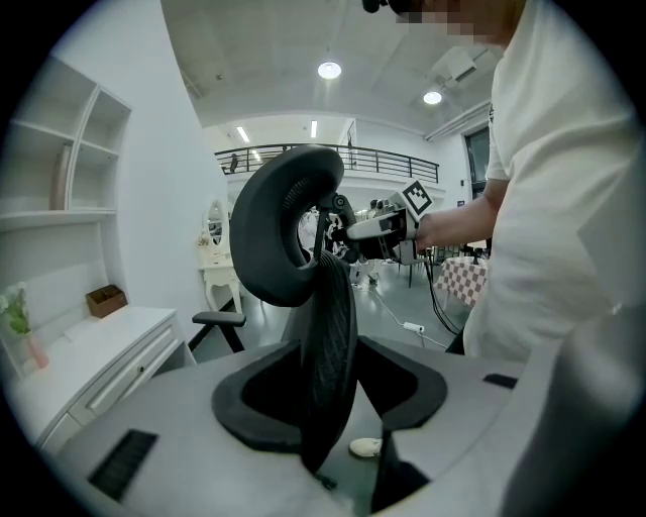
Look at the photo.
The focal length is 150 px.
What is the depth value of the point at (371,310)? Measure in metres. Around 2.06 m
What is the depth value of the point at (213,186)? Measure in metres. Around 1.76 m
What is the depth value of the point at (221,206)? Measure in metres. Around 1.95 m
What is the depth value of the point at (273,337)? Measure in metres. Around 1.53 m
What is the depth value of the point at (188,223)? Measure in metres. Around 1.29 m
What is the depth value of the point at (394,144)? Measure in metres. Around 4.28 m
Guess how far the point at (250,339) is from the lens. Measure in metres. Around 1.47 m
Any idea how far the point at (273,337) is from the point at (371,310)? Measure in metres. Around 1.36 m
